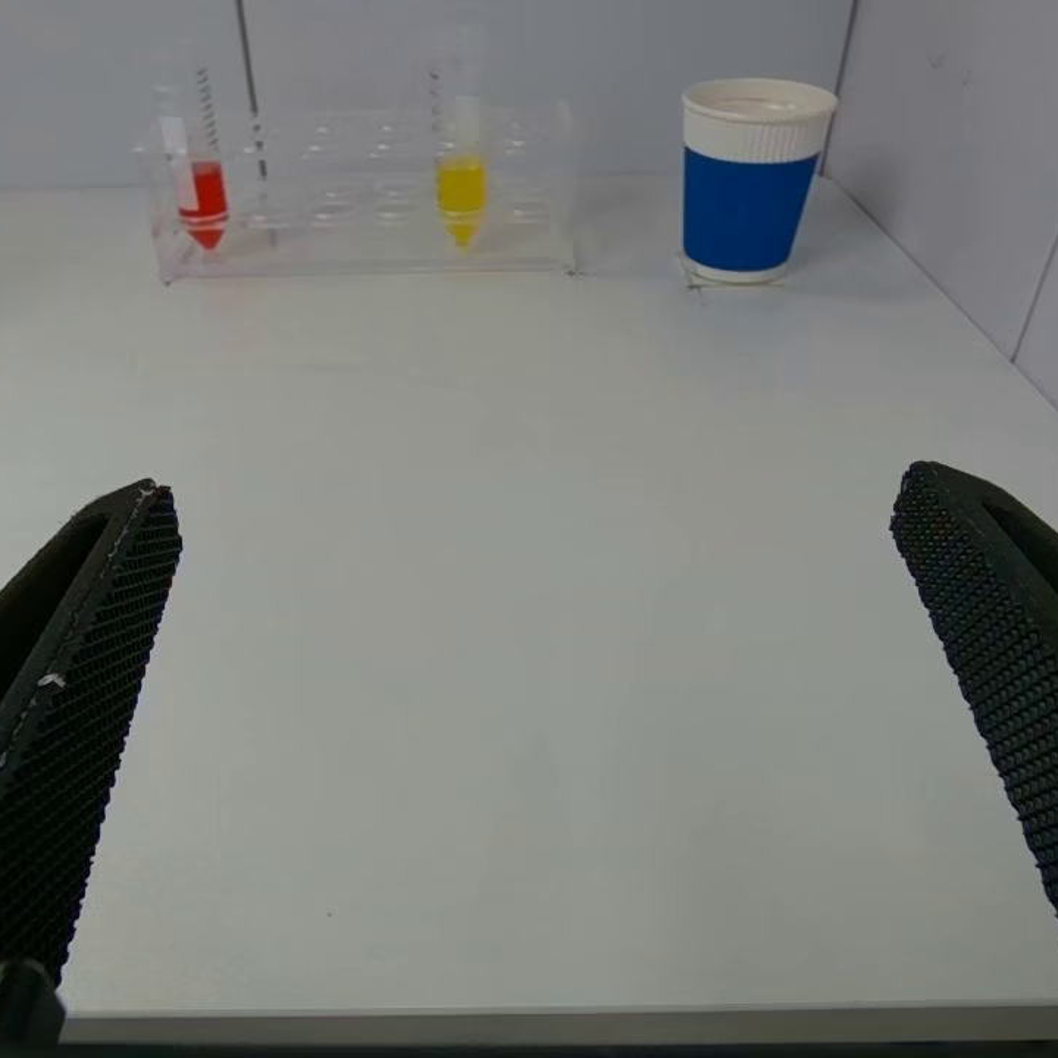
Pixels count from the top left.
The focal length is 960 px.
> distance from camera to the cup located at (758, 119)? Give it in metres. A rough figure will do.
0.46 metres.
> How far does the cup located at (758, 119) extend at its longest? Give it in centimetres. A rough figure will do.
11 centimetres.
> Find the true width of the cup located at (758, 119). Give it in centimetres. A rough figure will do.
6 centimetres.
